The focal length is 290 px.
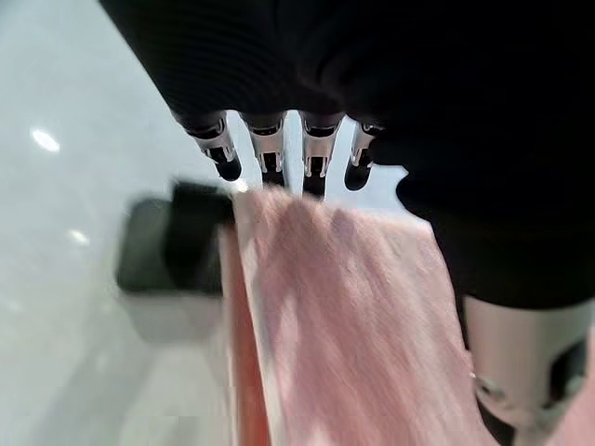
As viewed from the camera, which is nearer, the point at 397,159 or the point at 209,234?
the point at 397,159

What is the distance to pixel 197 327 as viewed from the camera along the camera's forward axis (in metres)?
0.191

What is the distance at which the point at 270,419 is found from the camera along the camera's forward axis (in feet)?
0.468

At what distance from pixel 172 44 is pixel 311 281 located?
14.9 centimetres

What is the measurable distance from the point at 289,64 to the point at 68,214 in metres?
0.193

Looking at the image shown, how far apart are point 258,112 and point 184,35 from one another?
36 millimetres

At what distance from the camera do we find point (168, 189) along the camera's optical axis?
0.236m

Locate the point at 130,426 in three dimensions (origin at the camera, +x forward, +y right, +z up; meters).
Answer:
(0.151, -0.090, -0.096)

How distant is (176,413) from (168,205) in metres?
0.137

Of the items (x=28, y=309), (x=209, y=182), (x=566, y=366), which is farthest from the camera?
(x=209, y=182)

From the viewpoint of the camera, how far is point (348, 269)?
20.5 cm

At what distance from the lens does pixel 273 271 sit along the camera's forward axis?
0.184 metres

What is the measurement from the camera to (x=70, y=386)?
148mm

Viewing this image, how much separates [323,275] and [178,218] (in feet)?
0.351

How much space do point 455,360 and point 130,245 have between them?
229 millimetres

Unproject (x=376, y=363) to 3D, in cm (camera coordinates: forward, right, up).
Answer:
(18.0, 4.5, -7.6)

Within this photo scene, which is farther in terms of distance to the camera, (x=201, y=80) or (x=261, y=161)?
(x=261, y=161)

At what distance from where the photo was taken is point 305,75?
0.068 m

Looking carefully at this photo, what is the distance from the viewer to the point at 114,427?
148 mm

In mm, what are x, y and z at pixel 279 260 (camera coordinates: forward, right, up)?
(190, -16, -14)

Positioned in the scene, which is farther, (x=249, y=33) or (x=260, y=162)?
(x=260, y=162)

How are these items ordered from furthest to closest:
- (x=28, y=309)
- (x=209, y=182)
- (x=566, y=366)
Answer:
(x=209, y=182), (x=28, y=309), (x=566, y=366)

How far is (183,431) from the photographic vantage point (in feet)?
0.525
